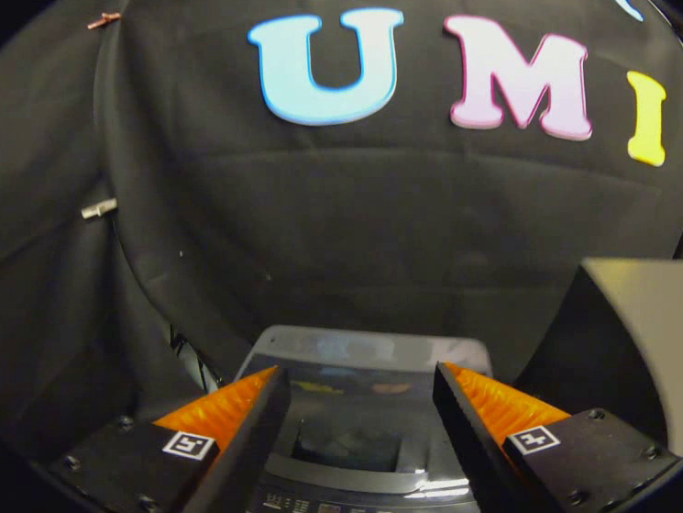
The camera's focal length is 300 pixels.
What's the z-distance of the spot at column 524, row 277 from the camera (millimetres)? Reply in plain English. That's 703 millimeters.
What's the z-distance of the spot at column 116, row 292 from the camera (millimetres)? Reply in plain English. That's 742 millimeters.
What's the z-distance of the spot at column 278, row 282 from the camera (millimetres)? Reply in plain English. That's 814 millimeters.
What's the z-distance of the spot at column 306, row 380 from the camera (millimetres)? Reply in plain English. That's 438 millimeters.
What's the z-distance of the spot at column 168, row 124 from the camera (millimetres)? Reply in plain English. That's 593 millimeters.
